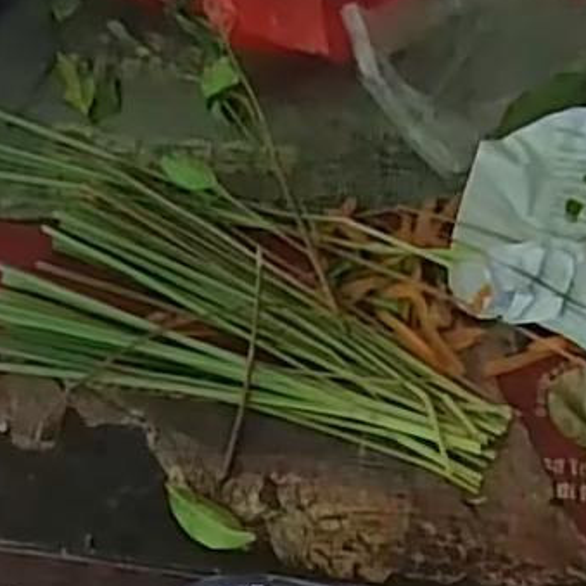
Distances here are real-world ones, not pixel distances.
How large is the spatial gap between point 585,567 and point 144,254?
0.315m

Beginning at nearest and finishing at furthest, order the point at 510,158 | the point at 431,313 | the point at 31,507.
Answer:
the point at 31,507 → the point at 431,313 → the point at 510,158

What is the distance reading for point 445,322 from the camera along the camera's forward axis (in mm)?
580

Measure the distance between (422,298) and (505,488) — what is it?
0.422 feet

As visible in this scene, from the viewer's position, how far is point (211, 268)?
1.960 ft

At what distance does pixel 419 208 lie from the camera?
640mm

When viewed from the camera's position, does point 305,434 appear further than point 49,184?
No

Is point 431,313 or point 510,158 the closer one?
point 431,313

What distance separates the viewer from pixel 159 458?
0.529 meters

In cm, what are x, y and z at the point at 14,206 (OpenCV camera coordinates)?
(-17.6, -5.3, 64.2)

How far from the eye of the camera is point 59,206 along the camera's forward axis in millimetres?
639

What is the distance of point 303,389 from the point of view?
1.807 ft

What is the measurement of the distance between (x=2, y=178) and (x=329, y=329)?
0.245 m

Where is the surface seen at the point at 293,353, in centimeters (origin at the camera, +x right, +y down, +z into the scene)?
(0.0, 3.6, 56.3)

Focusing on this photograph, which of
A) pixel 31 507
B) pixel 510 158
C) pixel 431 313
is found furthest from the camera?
pixel 510 158

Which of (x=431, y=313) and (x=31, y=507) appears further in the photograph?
(x=431, y=313)

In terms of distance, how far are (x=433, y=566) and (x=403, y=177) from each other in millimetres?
274

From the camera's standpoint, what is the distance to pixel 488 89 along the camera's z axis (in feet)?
2.298

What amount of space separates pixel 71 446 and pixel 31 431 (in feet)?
0.081

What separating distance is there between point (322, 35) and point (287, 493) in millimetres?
325

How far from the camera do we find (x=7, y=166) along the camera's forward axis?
66.5 cm

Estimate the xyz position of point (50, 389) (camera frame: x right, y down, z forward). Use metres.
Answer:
(-0.137, 0.056, 0.558)

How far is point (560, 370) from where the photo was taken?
0.562 meters
